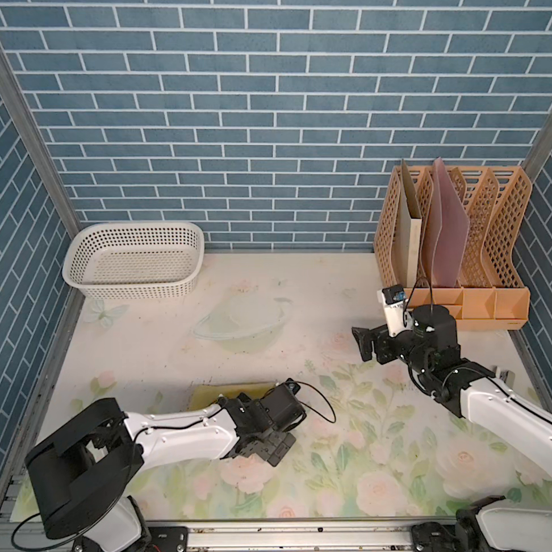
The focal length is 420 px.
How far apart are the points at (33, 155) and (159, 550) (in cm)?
89.6
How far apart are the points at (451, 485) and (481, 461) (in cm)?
9.3
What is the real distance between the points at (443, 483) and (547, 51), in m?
0.896
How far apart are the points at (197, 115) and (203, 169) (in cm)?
14.2
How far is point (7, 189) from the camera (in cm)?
89.6
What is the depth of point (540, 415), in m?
0.523
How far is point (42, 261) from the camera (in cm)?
104.2
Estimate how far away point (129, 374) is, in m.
0.974
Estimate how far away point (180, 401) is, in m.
0.942
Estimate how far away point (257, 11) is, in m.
0.787
